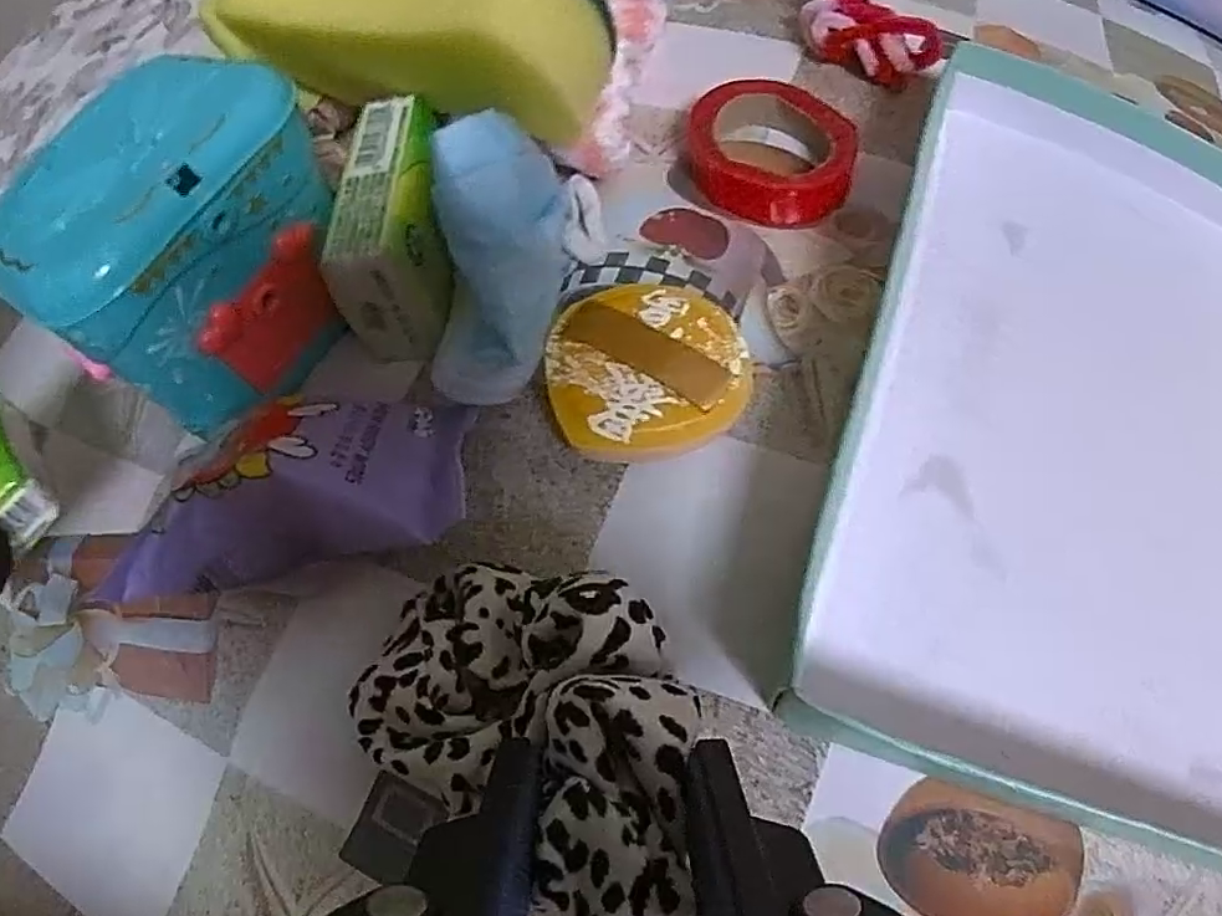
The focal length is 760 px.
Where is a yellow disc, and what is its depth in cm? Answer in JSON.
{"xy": [620, 415], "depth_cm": 17.4}
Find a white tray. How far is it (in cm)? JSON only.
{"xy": [1180, 538], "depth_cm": 16.1}
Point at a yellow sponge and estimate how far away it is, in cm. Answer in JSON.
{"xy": [461, 22], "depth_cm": 13.0}
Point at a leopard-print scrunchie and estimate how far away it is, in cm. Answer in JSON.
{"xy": [496, 656], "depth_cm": 14.2}
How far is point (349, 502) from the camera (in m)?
0.150
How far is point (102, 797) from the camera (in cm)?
17.0
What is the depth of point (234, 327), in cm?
16.3
